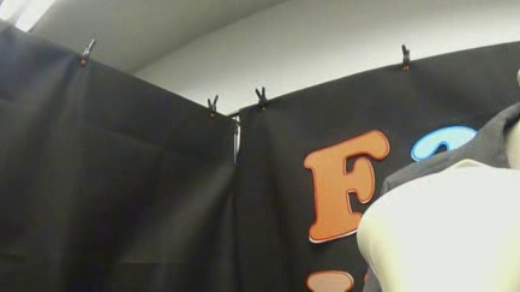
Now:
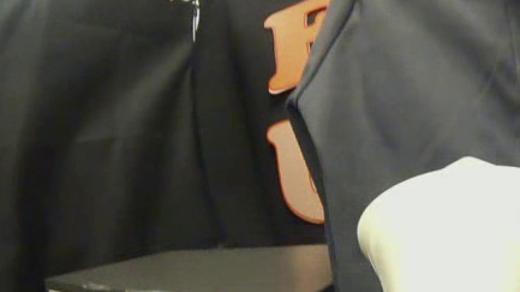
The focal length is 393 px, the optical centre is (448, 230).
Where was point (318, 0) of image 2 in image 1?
[356, 145]
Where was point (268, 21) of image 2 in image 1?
[308, 159]
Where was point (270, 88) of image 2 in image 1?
[311, 236]
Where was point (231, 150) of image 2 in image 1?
[270, 287]
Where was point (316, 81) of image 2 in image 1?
out of view
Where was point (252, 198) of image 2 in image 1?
out of view
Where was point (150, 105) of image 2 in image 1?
[192, 233]
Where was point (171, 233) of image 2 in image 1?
out of view
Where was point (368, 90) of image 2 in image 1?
out of view
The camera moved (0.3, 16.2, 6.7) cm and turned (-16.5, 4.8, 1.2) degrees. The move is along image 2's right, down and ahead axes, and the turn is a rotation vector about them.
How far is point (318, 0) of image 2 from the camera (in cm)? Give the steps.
In image 1: (356, 145)
Lens distortion: too large to triangulate
Estimated depth ≈ 88.0 cm
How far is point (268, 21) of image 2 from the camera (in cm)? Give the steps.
In image 1: (308, 159)
Lens distortion: too large to triangulate
Estimated depth ≈ 91.9 cm
